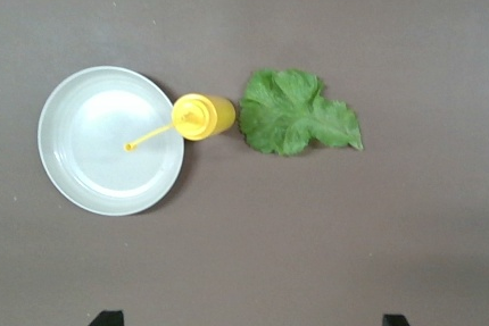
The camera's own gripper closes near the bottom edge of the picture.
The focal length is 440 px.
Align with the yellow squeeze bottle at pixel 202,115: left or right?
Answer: Pretty sure it's left.
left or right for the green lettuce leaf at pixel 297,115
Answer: Confirmed: right.
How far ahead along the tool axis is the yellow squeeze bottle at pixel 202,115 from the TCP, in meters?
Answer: 0.291 m ahead.
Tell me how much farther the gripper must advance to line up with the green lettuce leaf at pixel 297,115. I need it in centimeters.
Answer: 42.2 cm in the pointing direction.
